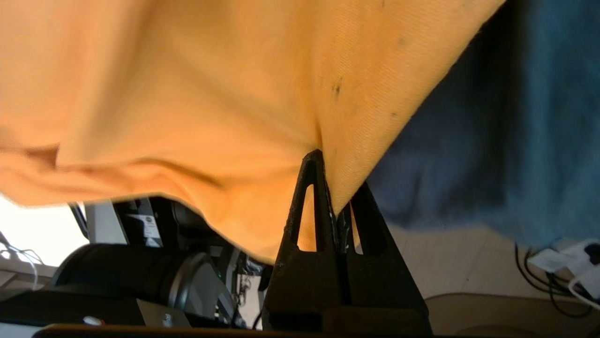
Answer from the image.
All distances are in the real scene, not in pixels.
What is the Euclidean distance between the spot at (438, 270) and the spot at (491, 312)? Roughly is fine.
Around 10 inches, point to point.
Tell me how far into the scene the spot at (506, 302) sits, measured from the camera. Roughly is fine.
Looks like 37 inches.
Of the spot at (496, 310) and the spot at (597, 251), which has the smaller depth?
The spot at (597, 251) is closest.
Please report the distance between the lens and the spot at (438, 270). Roughly is fine.
Around 37 inches.
So how far away from us is the spot at (491, 312) in this picture? Roughly is fine.
Estimated at 39 inches.
What's the distance from my viewpoint to the spot at (483, 277)? Roughly is fine.
36 inches or so.
Depth estimate for the spot at (537, 272), please. Roughly is fine.
It's roughly 34 inches from the lens.
